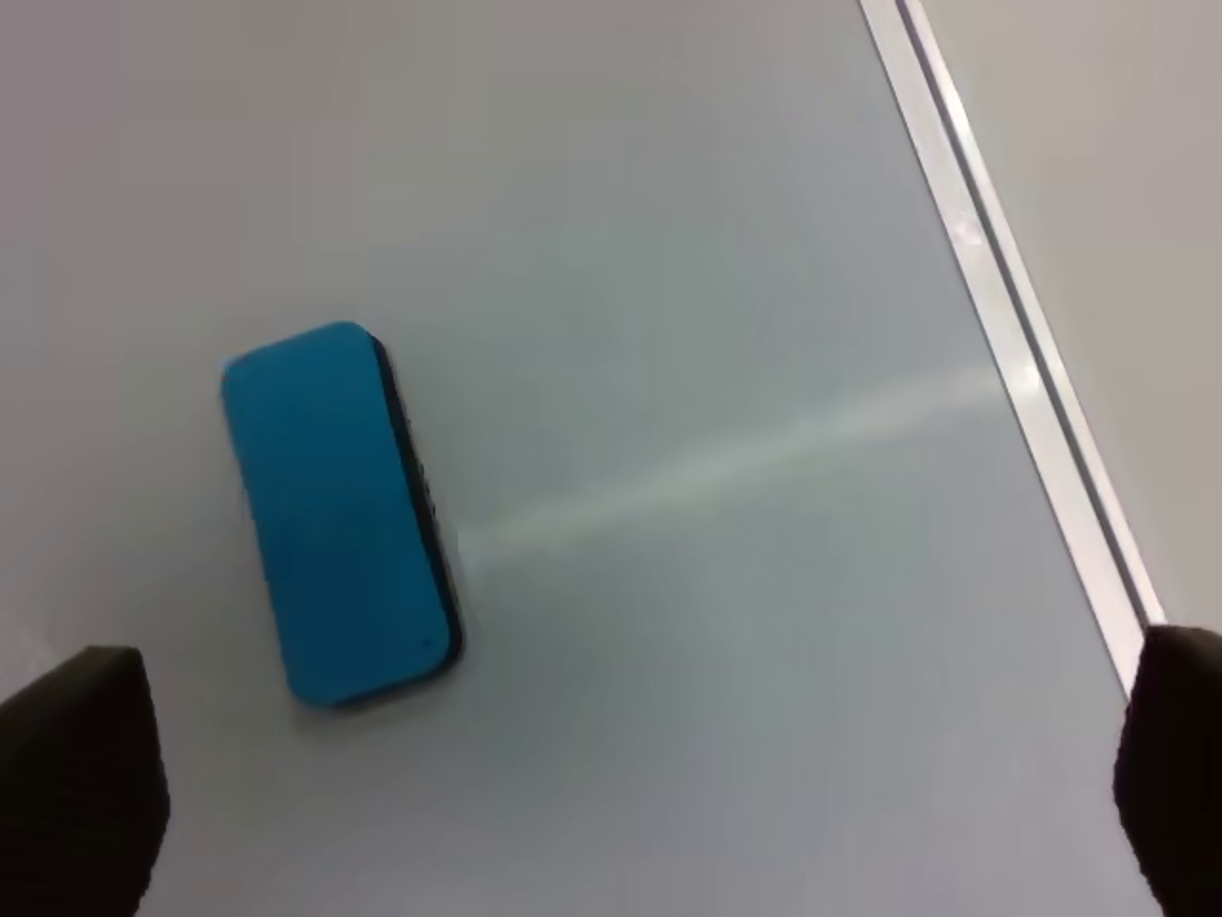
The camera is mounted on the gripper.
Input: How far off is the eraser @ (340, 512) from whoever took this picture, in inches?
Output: The depth is 14.5 in.
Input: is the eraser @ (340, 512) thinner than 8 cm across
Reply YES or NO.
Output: YES
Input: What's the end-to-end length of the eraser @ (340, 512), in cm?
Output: 12.5 cm, roughly.
